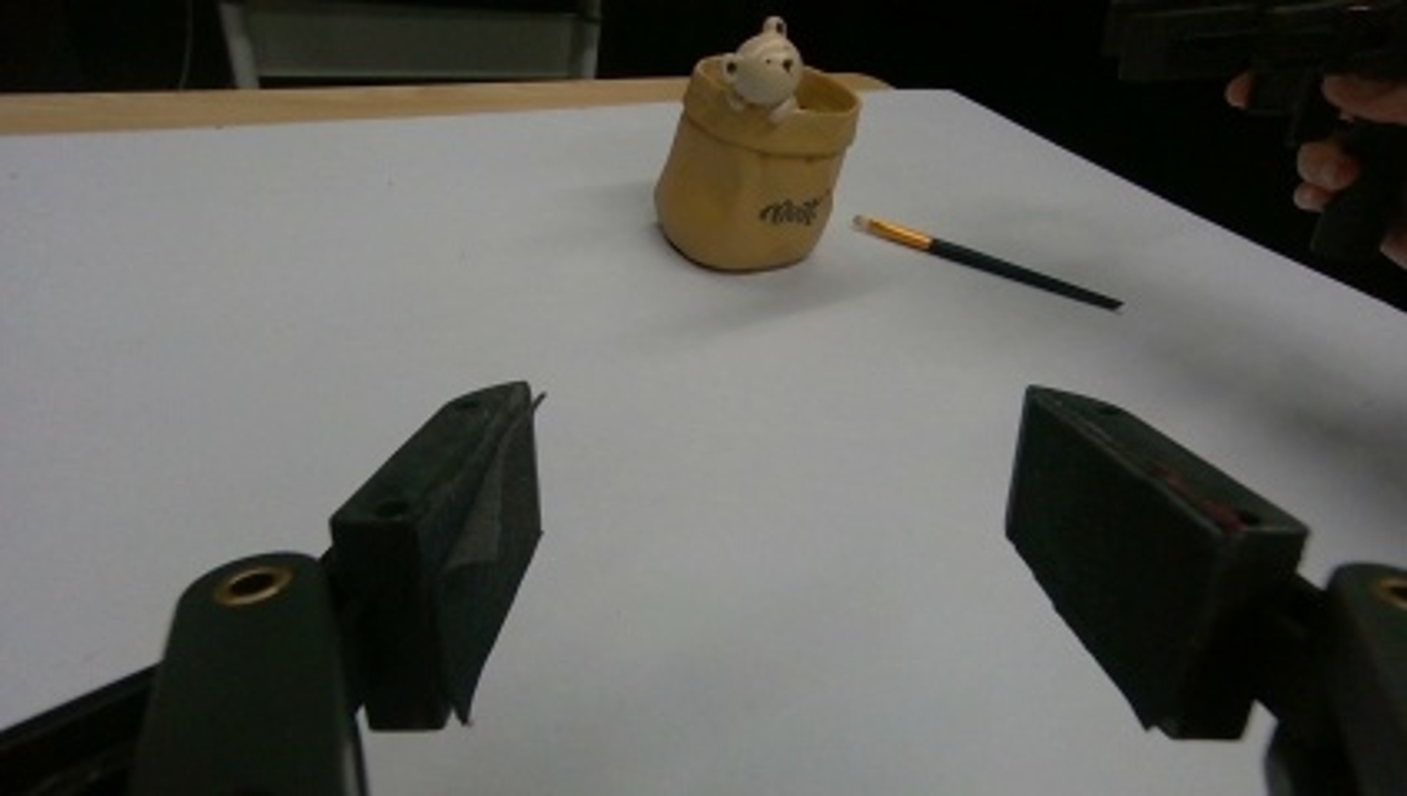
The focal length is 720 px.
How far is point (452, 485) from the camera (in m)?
0.071
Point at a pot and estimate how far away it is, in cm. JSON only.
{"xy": [754, 164], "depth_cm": 31.0}
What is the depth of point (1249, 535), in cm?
6.5
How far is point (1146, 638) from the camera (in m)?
0.075
